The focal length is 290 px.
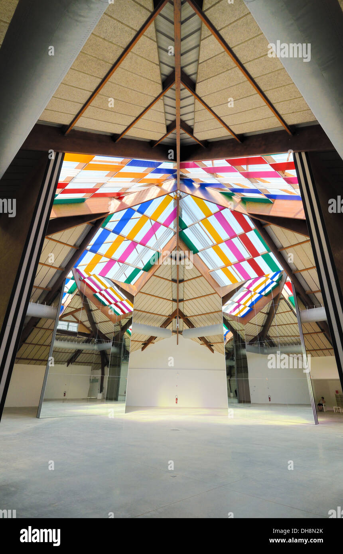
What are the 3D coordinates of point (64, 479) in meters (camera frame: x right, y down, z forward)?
(-2.31, 4.39, 6.27)

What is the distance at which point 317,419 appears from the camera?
720 inches

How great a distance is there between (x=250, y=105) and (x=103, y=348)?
1881 centimetres

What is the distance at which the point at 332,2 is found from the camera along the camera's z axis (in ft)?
10.4

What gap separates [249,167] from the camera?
1296 cm

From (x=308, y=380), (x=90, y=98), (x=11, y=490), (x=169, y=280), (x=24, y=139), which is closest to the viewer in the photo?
(x=24, y=139)

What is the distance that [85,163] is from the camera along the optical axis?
12.2 meters

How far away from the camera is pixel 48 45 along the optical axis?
334 cm

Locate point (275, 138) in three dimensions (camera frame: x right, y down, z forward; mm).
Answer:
(3793, -5041, 10539)

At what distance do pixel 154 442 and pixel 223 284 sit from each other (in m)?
17.2

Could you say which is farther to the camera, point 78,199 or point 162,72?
point 78,199

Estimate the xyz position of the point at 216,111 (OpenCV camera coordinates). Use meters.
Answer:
(1.57, -5.81, 10.16)

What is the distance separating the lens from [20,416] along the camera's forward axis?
1862 cm

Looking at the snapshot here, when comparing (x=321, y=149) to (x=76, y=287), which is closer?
(x=321, y=149)

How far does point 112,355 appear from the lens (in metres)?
23.1

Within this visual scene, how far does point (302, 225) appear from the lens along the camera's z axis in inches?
592

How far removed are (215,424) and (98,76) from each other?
690 inches

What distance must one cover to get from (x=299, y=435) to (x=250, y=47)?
14.7 m

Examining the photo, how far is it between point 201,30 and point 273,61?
6.75 ft

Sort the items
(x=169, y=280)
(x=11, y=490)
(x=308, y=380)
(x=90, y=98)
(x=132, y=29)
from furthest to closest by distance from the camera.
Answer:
1. (x=169, y=280)
2. (x=308, y=380)
3. (x=90, y=98)
4. (x=132, y=29)
5. (x=11, y=490)

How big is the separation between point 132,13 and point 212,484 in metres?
10.7

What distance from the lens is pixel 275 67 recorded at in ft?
25.2

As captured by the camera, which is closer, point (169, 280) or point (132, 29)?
point (132, 29)
